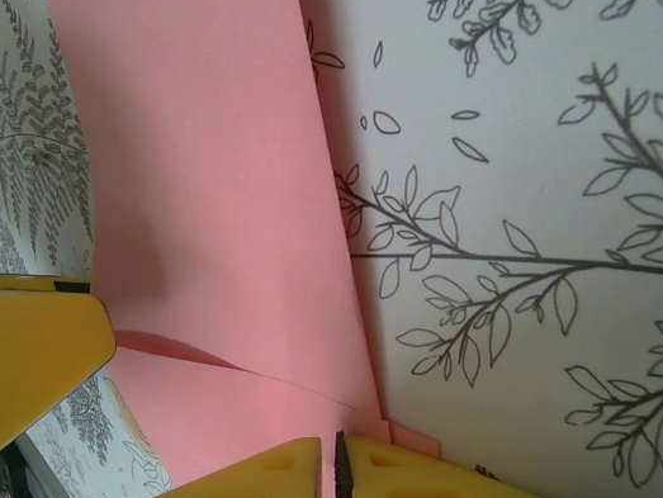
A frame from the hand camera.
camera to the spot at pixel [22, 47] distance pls 169 millimetres.
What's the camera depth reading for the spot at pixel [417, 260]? 74 millimetres.
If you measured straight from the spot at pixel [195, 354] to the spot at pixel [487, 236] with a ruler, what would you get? 84 millimetres.
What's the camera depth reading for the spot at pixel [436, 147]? 69 millimetres.
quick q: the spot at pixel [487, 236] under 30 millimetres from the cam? Nope.
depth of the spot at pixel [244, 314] 105 millimetres.
